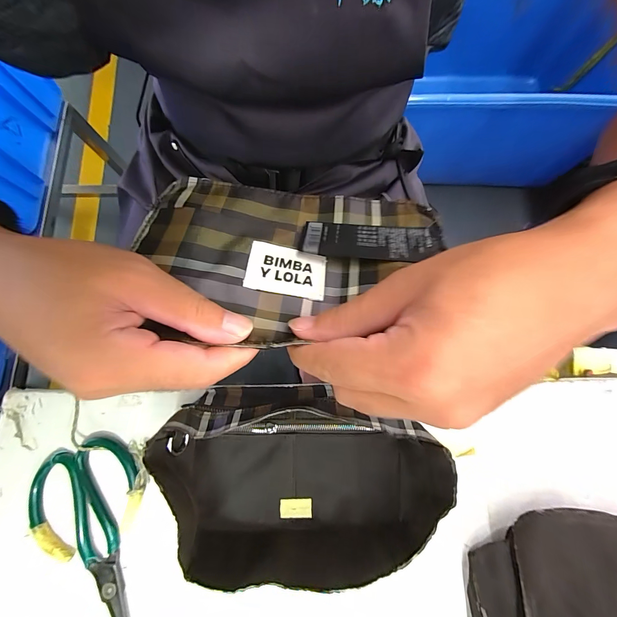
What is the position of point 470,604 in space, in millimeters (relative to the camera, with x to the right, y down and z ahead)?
(132, 243, 265)

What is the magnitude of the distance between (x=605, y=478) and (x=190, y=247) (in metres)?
0.398

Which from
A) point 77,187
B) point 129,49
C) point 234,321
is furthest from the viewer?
point 77,187

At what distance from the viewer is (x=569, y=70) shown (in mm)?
1018

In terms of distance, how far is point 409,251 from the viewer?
0.198m

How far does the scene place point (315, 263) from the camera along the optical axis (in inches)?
7.93

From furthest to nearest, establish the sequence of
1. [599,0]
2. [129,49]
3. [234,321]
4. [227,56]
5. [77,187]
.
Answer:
[77,187]
[599,0]
[129,49]
[227,56]
[234,321]

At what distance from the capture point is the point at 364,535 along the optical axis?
264mm

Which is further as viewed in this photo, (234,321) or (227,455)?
(227,455)

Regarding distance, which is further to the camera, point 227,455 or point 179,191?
point 227,455

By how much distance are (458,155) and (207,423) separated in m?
1.110

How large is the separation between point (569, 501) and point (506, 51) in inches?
54.61

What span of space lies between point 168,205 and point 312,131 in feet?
0.578

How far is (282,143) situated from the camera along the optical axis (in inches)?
12.62

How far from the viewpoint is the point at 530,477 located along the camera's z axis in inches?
11.19

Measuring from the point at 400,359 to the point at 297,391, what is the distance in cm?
18.7

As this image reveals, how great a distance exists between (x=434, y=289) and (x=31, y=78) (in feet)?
2.966

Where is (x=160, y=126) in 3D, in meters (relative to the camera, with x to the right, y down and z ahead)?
(-0.200, -0.245, 0.409)

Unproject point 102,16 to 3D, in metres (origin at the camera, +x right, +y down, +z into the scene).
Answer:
(-0.148, -0.210, 0.215)

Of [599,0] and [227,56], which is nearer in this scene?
[227,56]

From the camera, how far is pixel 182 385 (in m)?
0.144

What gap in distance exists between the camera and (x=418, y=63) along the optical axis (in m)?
0.221

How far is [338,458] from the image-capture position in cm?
28.2
